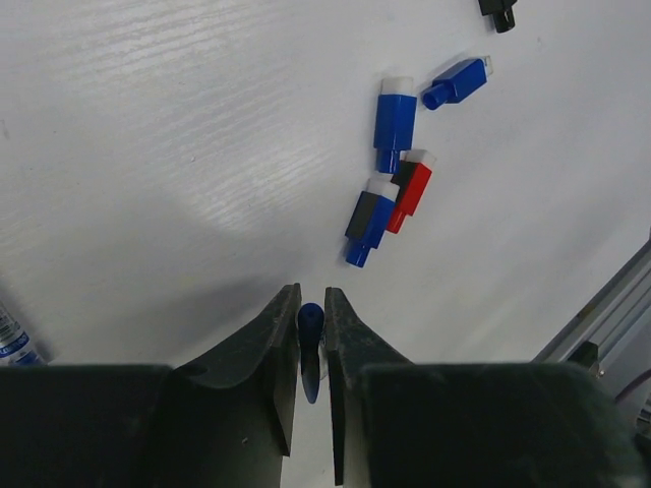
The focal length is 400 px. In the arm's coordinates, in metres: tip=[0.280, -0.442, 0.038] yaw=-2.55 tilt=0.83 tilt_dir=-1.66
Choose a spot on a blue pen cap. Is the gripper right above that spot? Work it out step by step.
Blue pen cap: at (310, 337)
Going straight down, the gripper lands at: (283, 275)
Gap right in the picture ≈ -0.014 m (as if seen from straight overhead; perspective puts the point's pixel right of the landing spot)
Gap up in the picture ≈ -0.005 m
Picture right, in the arm's axes = (cos(yaw), sin(yaw)) = (cos(-2.55), sin(-2.55)) = (-0.830, -0.558)
Picture up, in the arm's axes = (-sin(yaw), cos(yaw)) = (0.558, -0.830)
Move = gap right × picture right + gap up × picture up = -0.014 × (-0.830, -0.558) + (-0.005) × (0.558, -0.830) = (0.009, 0.012) m
Goal = tip + move = (0.280, -0.442) + (0.009, 0.012) = (0.289, -0.430) m
Distance to move = √(0.009² + 0.012²) = 0.015 m
Lined up (within 0.02 m)? 0.015 < 0.02, so yes
